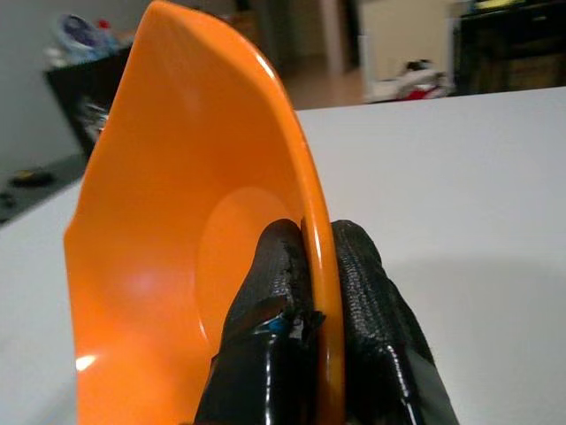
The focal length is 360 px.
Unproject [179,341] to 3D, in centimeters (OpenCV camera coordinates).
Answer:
(-5.3, 6.8, 18.4)

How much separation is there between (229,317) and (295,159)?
3.3 cm

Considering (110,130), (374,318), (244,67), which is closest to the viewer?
(374,318)

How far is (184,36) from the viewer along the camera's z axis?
10.3 centimetres

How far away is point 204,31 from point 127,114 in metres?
0.072

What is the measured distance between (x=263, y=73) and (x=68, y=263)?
0.169m

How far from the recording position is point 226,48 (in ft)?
0.291

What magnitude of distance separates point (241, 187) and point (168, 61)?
5.2cm

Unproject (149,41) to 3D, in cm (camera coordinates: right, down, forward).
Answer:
(-4.3, -5.3, 11.7)

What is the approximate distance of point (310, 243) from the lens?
0.224 ft

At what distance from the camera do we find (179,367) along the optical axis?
0.592 ft

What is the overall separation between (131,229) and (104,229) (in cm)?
1.5

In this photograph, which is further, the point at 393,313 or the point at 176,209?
the point at 176,209

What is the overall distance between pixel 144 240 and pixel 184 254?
2.4cm

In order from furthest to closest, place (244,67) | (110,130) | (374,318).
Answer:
(110,130)
(244,67)
(374,318)

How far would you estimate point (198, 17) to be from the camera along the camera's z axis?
0.098 metres

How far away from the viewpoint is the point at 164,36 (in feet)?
0.365

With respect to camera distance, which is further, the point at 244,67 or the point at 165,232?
the point at 165,232

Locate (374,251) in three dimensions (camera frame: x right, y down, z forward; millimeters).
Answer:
(19, 9, 76)

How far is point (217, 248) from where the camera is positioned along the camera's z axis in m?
0.167

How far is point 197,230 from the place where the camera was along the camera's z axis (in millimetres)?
177

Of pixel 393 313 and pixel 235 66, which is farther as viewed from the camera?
pixel 235 66

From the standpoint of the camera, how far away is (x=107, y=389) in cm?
18.2
